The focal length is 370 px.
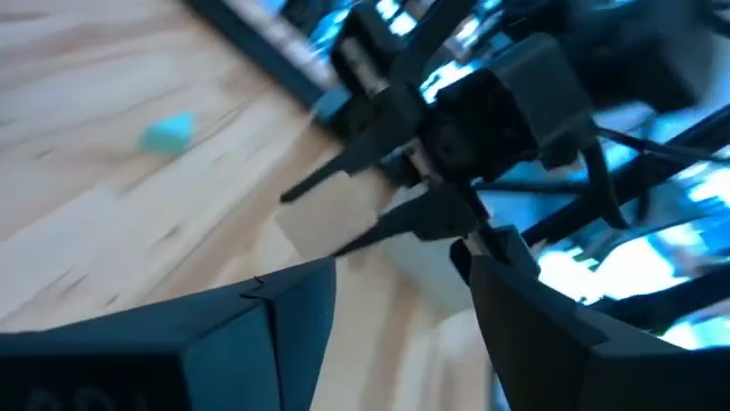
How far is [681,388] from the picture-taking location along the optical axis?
4.1cm

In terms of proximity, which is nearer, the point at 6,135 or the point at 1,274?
the point at 1,274

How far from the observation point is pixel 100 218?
12.17 inches

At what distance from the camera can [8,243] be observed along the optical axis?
26.0 centimetres

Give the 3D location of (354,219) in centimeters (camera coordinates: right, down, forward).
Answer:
(-0.8, 0.5, 19.7)

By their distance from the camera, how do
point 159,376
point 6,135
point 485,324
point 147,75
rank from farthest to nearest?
point 147,75 > point 6,135 > point 485,324 > point 159,376

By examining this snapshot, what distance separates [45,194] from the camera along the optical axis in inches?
11.54

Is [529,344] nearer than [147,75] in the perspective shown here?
Yes

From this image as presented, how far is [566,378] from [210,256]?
1.133ft

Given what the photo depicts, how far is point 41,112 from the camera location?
12.92 inches

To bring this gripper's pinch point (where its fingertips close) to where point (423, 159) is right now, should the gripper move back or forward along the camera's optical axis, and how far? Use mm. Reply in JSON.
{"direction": "forward", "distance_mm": 107}

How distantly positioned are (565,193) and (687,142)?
158mm

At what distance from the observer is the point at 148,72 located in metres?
0.435

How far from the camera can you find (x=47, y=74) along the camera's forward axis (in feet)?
1.157

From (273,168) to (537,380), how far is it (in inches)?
17.45

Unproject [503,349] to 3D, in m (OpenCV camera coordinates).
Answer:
(0.031, 0.032, 0.084)

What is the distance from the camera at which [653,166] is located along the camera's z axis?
1.671 feet

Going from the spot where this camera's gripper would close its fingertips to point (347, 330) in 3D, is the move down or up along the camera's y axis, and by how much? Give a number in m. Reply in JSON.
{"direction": "down", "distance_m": 0.113}

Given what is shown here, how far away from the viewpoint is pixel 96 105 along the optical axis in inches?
14.45

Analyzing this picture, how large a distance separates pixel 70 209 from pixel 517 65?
344mm

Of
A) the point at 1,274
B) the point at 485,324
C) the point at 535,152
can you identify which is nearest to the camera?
the point at 485,324

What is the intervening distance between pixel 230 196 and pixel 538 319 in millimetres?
388

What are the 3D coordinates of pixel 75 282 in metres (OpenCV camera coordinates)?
(-0.218, 0.054, 0.272)

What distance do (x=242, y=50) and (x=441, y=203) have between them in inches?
19.74

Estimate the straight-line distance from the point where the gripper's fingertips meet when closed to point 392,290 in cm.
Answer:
38.8

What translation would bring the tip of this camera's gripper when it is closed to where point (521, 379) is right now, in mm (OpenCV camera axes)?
(22, 16, -33)

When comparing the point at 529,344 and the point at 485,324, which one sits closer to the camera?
the point at 529,344
